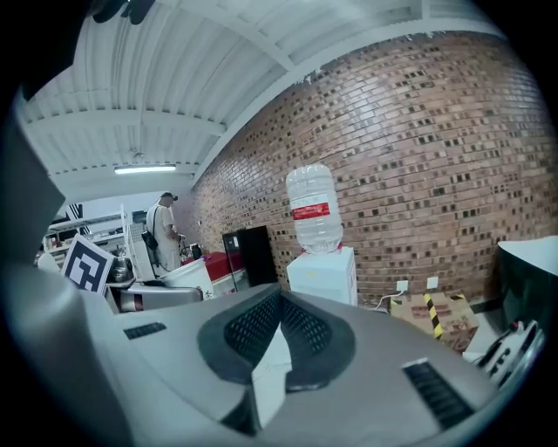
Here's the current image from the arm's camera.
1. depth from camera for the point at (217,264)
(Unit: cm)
139 cm, roughly.
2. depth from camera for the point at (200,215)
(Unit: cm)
301 cm, roughly.
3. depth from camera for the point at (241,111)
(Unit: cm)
163 cm, roughly.
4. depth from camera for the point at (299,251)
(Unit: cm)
129 cm, roughly.
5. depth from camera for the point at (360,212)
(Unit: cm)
88 cm, roughly.
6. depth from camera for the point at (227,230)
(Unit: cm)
216 cm, roughly.
